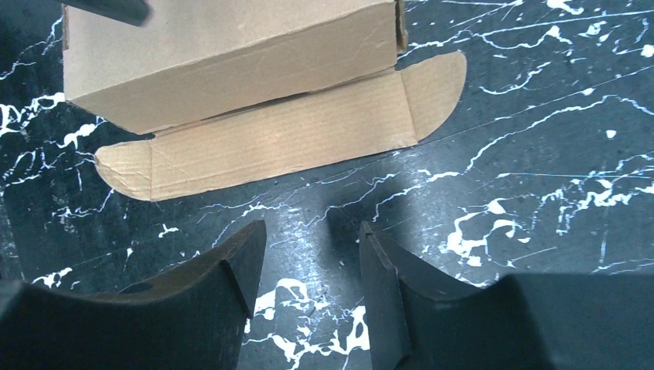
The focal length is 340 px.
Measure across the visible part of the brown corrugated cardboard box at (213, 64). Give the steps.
Actual size ~ 18.1 cm
Edges: (64, 68), (395, 61)
Apparent size = sqrt((395 - 64)**2 + (68 - 61)**2) = 331 px
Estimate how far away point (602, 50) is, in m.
0.19
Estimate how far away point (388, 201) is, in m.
0.21
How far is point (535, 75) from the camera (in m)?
0.19
